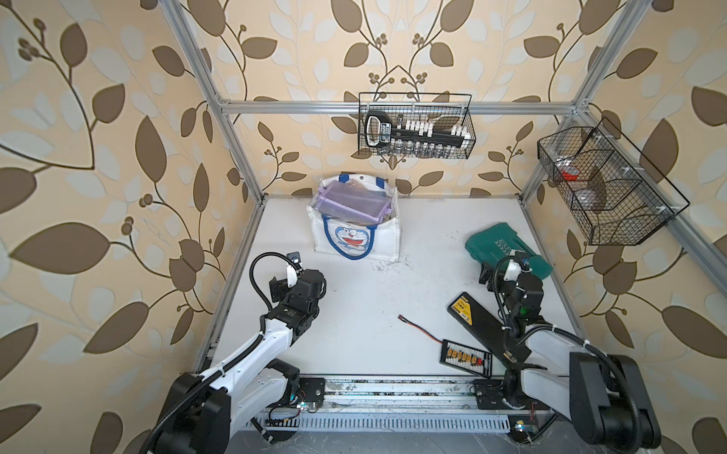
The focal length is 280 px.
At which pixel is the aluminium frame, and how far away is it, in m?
(331, 393), 0.764 m
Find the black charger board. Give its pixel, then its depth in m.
(460, 357), 0.798 m
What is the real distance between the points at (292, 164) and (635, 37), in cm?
114.4
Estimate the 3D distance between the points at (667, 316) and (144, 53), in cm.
141.2
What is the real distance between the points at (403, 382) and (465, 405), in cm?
16.9
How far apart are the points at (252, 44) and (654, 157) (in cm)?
111.3
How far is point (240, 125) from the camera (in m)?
1.010
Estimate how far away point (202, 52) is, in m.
0.828
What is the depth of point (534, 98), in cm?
93.0
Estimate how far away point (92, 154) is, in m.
0.544
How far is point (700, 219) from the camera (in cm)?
60.2
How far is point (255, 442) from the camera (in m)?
0.693
